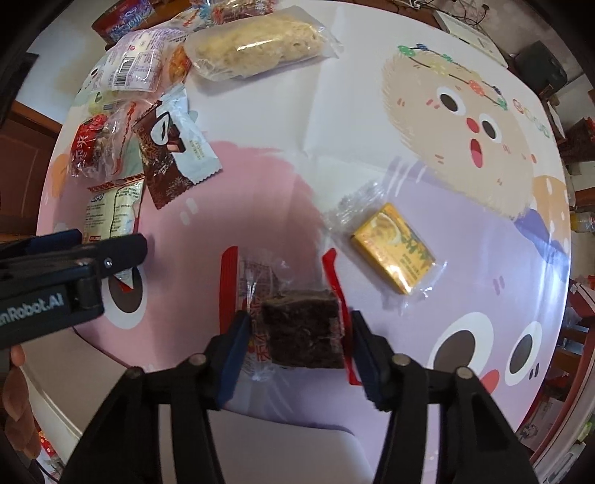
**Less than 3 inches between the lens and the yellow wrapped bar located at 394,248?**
Nope

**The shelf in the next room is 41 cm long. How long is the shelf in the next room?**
The shelf in the next room is 41 cm long.

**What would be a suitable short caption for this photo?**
Robot gripper reaching for packaged snacks

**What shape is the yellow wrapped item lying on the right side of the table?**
It is rectangular.

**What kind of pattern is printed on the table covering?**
It has big cartoon characters with faces printed on it.

